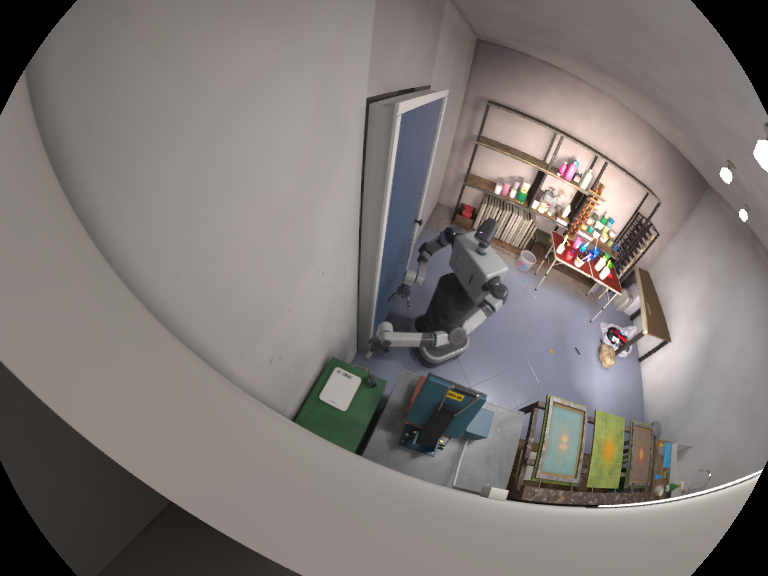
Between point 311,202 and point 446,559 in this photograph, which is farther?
point 311,202

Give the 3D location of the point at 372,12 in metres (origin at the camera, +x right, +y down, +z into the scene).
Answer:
(-0.035, -0.828, 0.435)

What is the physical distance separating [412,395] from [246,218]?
1.228 m

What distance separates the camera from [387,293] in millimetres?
2031

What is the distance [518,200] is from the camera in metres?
3.020

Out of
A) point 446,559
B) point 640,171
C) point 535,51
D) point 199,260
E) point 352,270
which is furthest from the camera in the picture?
point 640,171

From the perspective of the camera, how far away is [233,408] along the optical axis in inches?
3.19

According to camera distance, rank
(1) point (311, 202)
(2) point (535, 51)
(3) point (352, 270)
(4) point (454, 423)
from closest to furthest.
1. (1) point (311, 202)
2. (4) point (454, 423)
3. (3) point (352, 270)
4. (2) point (535, 51)

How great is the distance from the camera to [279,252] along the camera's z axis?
2.148 feet

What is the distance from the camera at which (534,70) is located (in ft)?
6.192

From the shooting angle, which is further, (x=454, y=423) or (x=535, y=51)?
(x=535, y=51)

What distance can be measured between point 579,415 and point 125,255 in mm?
2258

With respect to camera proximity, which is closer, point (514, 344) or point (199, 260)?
point (199, 260)

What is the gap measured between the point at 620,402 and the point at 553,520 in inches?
150.33

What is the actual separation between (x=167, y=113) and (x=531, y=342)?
3.187 m

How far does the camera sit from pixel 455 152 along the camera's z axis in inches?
127.58

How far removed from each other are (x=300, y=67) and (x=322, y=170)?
32.5cm

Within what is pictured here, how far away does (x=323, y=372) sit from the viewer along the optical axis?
4.569 ft

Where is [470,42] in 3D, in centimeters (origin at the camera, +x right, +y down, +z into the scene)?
(92.1, -261.4, 167.9)

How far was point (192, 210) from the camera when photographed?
33.9 cm

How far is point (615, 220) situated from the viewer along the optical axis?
8.724 ft

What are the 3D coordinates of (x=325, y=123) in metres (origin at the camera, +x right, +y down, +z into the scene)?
(-0.160, -0.450, 0.581)

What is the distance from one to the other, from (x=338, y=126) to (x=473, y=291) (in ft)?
3.912
